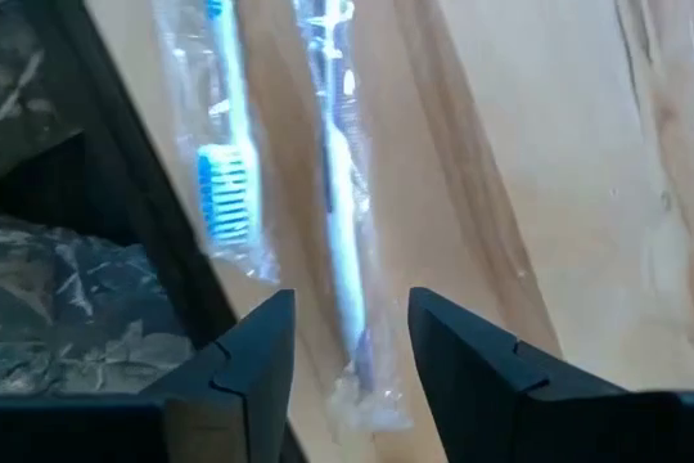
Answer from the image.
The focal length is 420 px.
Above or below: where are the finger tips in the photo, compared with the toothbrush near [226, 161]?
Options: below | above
below
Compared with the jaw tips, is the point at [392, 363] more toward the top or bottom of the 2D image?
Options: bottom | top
bottom
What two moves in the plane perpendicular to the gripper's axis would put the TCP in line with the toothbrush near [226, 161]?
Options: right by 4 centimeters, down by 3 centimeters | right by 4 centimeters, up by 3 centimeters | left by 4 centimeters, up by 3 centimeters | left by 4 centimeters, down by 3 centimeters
left by 4 centimeters, up by 3 centimeters
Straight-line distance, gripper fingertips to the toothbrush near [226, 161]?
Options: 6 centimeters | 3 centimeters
6 centimeters
